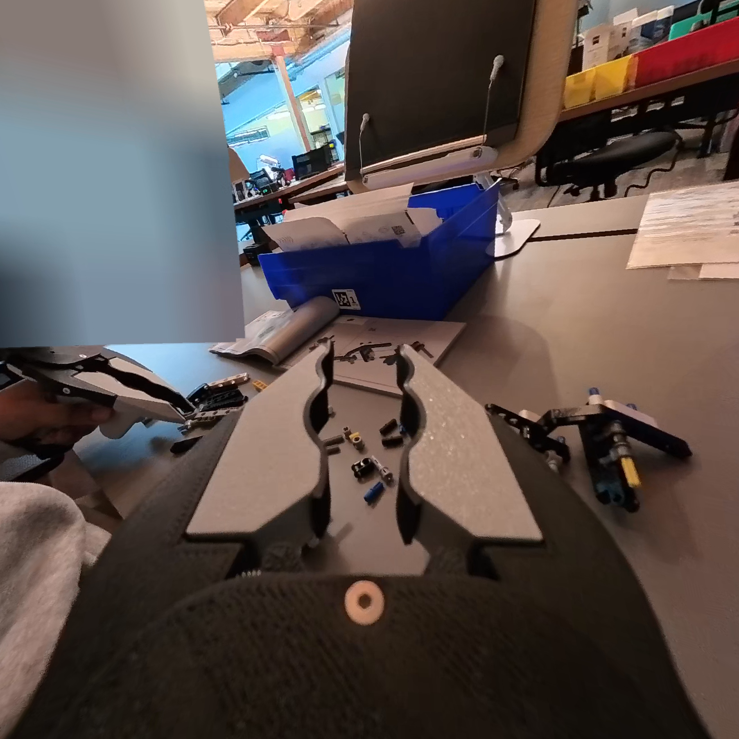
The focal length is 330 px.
**Determine whether the larger black assembly at [603, 441] is positioned at a distance of less than 8 centimeters from the camera. Answer yes or no.**
no

**What distance separates the blue bin at [382, 271] from the camera? Roughly is fine. Tell me briefly.**
The depth is 38 centimeters.

**Check which of point [728, 534] and the monitor at [437, 75] is farther from the camera. Tell me briefly.**
The more distant is the monitor at [437, 75].

**When you look at this photo, can you tell me which of the two, point [621, 430] or point [690, 415], is positioned farther away from the camera that took it? Tell me briefly.**
Point [690, 415] is further.

**I want to know how far the monitor at [437, 75] is from the larger black assembly at [603, 441]. Roughly is fine. Tell me briefly.**
49 centimeters

**depth of point [726, 60]
Roughly is fine. Tell me briefly.**
111 centimeters from the camera.

**What's the depth to point [534, 301]? Roughly is fine. Tell me briefly.**
Maybe 36 centimeters.

